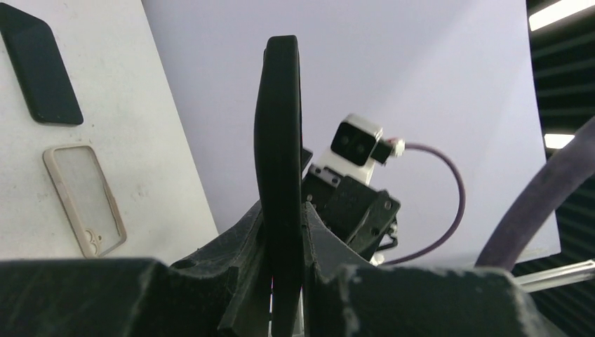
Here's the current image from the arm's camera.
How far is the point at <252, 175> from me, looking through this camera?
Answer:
About 81.4 centimetres.
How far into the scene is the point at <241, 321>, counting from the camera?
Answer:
About 6.7 centimetres.
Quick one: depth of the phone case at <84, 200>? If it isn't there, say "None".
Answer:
About 39.7 centimetres.
